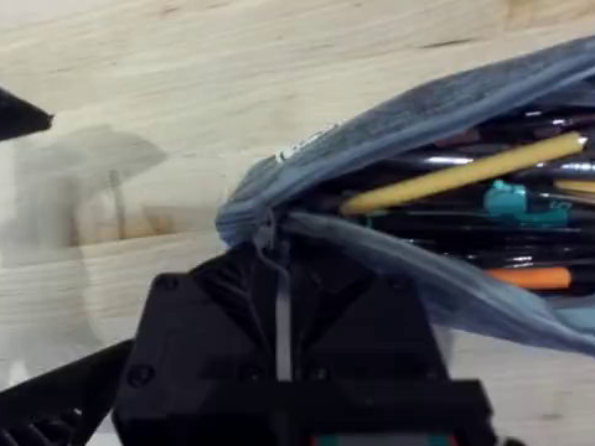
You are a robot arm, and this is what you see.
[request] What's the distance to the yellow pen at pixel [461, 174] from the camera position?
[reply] 21.6 cm
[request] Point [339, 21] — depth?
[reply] 27.5 cm
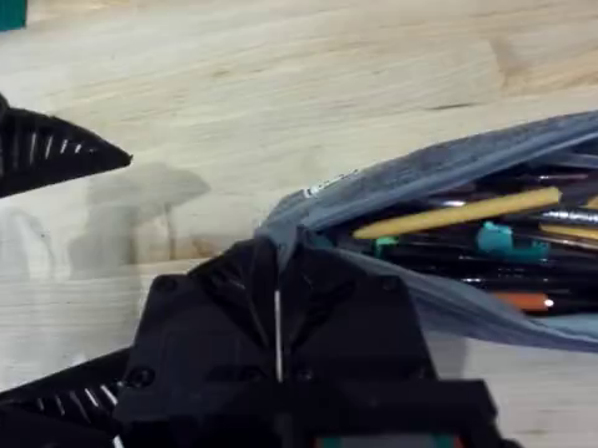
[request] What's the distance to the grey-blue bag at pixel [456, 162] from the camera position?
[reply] 22.4 cm
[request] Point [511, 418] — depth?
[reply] 28.2 cm
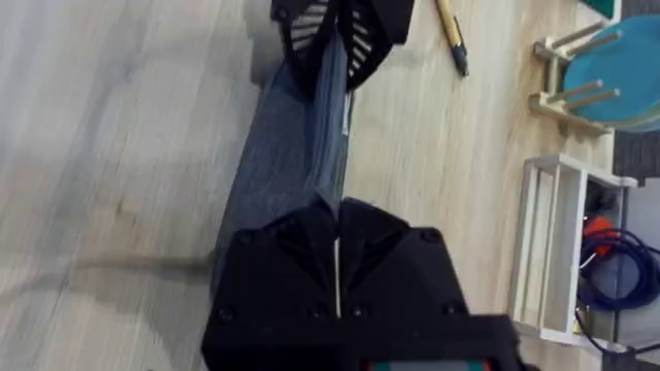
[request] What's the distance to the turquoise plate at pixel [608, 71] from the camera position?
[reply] 40.8 cm
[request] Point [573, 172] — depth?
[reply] 40.0 cm
